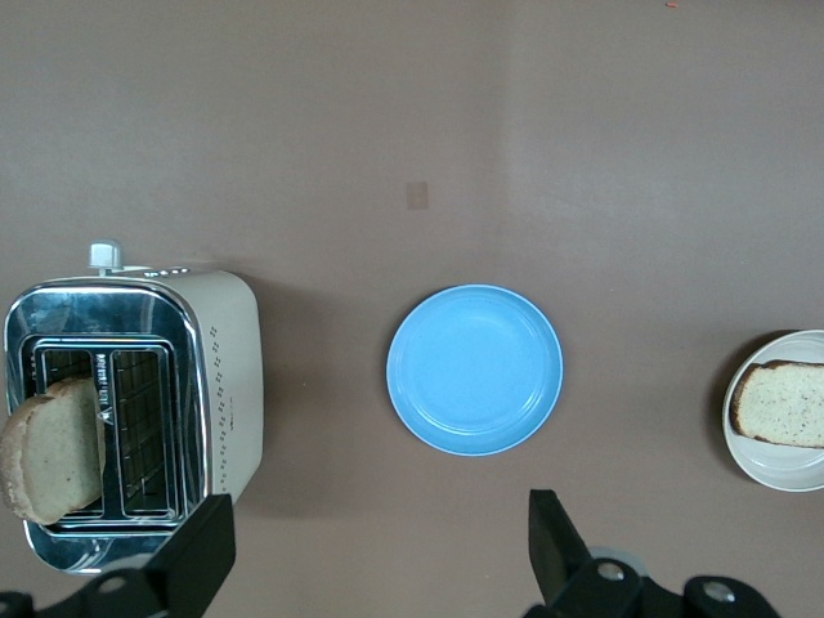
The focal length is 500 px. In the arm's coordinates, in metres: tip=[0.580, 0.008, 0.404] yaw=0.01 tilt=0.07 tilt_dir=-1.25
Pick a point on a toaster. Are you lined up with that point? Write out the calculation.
Toaster: pixel (164, 337)
Spot straight below the gripper: (399, 313)
Offset right in the picture ≈ -0.180 m
Offset up in the picture ≈ 0.013 m (measured parallel to the ground, though from here the point appears below the landing spot)
Picture right, in the arm's axes = (cos(yaw), sin(yaw)) = (cos(0.01), sin(0.01)) = (1.000, 0.010)
Picture up, in the arm's axes = (-sin(yaw), cos(yaw)) = (-0.010, 1.000)
Move = offset right · picture right + offset up · picture up = -0.180 · (1.000, 0.010) + 0.013 · (-0.010, 1.000) = (-0.180, 0.011) m
New position = tip + move = (0.580, 0.008) + (-0.180, 0.011) = (0.400, 0.019) m
Length of the move = √((-0.180)² + 0.011²) = 0.180 m
Lined up (within 0.02 m)? 0.180 ≥ 0.02, so no
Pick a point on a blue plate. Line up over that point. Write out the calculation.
Blue plate: pixel (477, 363)
Spot straight below the gripper: (399, 313)
Offset right in the picture ≈ 0.087 m
Offset up in the picture ≈ -0.060 m
Picture right, in the arm's axes = (cos(yaw), sin(yaw)) = (cos(0.01), sin(0.01)) = (1.000, 0.010)
Picture up, in the arm's axes = (-sin(yaw), cos(yaw)) = (-0.010, 1.000)
Move = offset right · picture right + offset up · picture up = 0.087 · (1.000, 0.010) + (-0.060) · (-0.010, 1.000) = (0.088, -0.059) m
New position = tip + move = (0.580, 0.008) + (0.088, -0.059) = (0.668, -0.051) m
Length of the move = √(0.088² + (-0.059)²) = 0.106 m
Already lined up (within 0.02 m)? 0.106 ≥ 0.02, so no
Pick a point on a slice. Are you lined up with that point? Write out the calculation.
Slice: pixel (49, 449)
Spot straight below the gripper: (399, 313)
Offset right in the picture ≈ -0.263 m
Offset up in the picture ≈ -0.066 m
Picture right, in the arm's axes = (cos(yaw), sin(yaw)) = (cos(0.01), sin(0.01)) = (1.000, 0.010)
Picture up, in the arm's axes = (-sin(yaw), cos(yaw)) = (-0.010, 1.000)
Move = offset right · picture right + offset up · picture up = -0.263 · (1.000, 0.010) + (-0.066) · (-0.010, 1.000) = (-0.262, -0.069) m
New position = tip + move = (0.580, 0.008) + (-0.262, -0.069) = (0.318, -0.061) m
Length of the move = √((-0.262)² + (-0.069)²) = 0.271 m
Lined up (within 0.02 m)? 0.271 ≥ 0.02, so no
